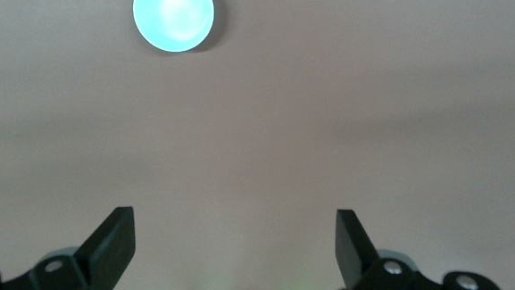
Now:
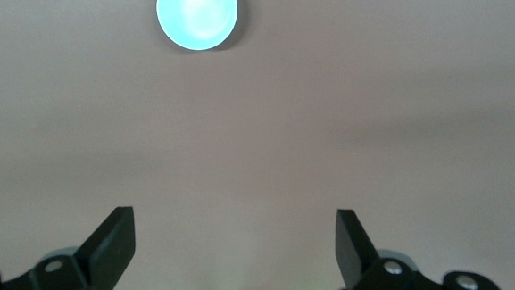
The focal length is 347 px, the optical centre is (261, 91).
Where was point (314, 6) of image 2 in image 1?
[292, 5]
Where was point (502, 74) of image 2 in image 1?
[480, 68]
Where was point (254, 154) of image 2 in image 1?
[237, 155]
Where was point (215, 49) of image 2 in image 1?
[194, 50]
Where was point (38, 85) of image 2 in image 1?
[17, 91]
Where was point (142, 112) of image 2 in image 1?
[123, 116]
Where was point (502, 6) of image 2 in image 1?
[477, 1]
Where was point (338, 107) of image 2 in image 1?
[319, 105]
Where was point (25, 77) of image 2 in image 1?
[3, 83]
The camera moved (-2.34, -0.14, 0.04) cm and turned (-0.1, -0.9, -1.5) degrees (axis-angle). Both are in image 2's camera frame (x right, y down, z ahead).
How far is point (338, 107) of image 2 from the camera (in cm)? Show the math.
Match in image 1: (319, 105)
Lens distortion: small
Corrected for the turn = (319, 105) rotated by (0.1, 0.9, 1.5) degrees = (324, 106)
Shift in x = 324 − 338 = -14 px
Pixels from centre = 324 − 261 = 63 px
Depth = (focal length × move right − pixels from centre × move ahead) ÷ shift = (347 × (-2.34) − 63 × 0.04) ÷ (-14) = (-811.98 − 2.52) ÷ (-14) = -814.5 ÷ (-14) = 58.2 cm
